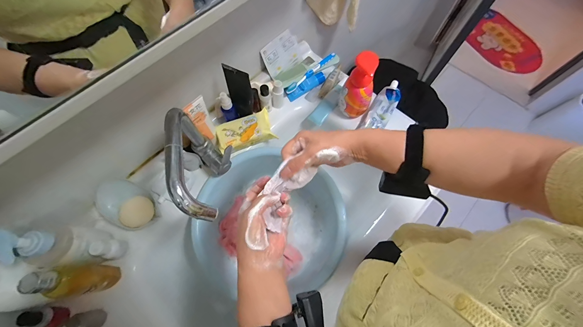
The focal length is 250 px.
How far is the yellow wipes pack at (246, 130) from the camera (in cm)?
56.7
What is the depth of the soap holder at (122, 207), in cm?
50.2
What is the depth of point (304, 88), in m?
0.62
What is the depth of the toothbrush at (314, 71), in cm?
63.6
